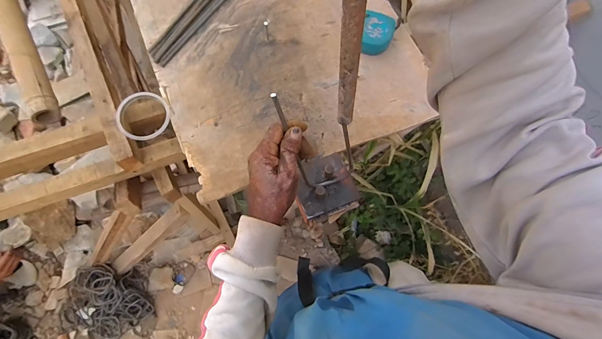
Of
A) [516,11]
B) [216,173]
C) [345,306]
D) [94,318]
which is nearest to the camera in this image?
[516,11]

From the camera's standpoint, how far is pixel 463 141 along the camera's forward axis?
10.65 inches

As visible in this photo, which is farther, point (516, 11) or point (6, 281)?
point (6, 281)

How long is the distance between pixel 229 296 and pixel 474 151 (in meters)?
0.301

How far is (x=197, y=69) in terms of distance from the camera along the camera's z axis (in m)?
0.591

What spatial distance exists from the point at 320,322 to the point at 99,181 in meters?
0.513

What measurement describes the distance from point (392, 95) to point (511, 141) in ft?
1.101

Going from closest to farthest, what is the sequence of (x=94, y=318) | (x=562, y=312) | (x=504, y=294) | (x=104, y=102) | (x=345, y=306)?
1. (x=562, y=312)
2. (x=504, y=294)
3. (x=345, y=306)
4. (x=104, y=102)
5. (x=94, y=318)

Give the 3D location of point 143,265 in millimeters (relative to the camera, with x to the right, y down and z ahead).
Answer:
(-731, 444, 1410)

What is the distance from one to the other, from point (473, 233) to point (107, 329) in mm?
1494

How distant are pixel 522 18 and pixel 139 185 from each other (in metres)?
0.721

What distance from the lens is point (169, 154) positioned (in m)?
0.607

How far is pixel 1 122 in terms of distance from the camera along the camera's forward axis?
1.521 m

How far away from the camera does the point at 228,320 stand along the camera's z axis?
1.127 ft

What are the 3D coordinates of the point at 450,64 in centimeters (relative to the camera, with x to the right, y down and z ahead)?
(11.1, -7.8, 22.5)

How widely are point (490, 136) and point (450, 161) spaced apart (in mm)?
43

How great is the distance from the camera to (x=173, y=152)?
1.998 ft

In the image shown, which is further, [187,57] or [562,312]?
[187,57]

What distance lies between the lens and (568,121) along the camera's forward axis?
24.7 centimetres

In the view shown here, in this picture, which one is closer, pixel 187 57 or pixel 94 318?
pixel 187 57

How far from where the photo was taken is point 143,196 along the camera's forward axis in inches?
26.98

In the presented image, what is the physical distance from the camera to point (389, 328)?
280mm

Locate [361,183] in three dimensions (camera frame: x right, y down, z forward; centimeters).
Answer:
(27.0, 6.5, 136.6)
